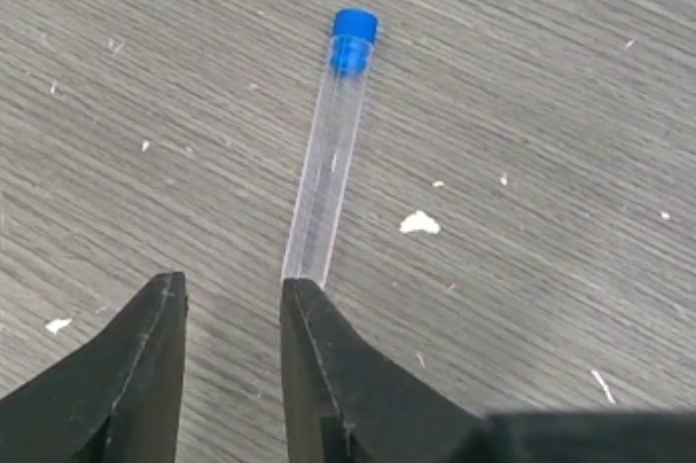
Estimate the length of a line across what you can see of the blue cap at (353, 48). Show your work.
Physical size ≈ 1.9 cm
Edges: (351, 76), (357, 8)
Size in the image = √((357 - 351)² + (76 - 8)²) = 68 px
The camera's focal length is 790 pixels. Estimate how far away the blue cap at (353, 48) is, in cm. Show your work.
Distance = focal length · physical size / size in the image = 790 · 1.9 / 68 = 22.1 cm
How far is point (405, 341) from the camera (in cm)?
21.7
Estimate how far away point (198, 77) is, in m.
0.238
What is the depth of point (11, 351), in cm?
22.6
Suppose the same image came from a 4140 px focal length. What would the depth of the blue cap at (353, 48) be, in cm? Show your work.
Distance = focal length · physical size / size in the image = 4140 · 1.9 / 68 = 115.7 cm
